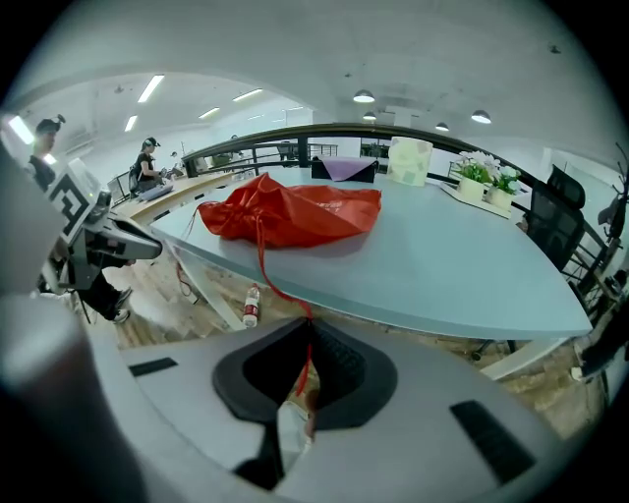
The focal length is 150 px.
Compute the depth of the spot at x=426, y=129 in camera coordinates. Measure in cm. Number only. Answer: 378.6
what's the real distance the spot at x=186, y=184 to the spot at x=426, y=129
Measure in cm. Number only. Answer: 708.1
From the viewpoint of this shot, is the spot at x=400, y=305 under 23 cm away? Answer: Yes.
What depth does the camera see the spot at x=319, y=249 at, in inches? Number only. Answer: 7.7
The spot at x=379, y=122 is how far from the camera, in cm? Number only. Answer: 435.8
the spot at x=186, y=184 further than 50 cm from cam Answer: Yes.
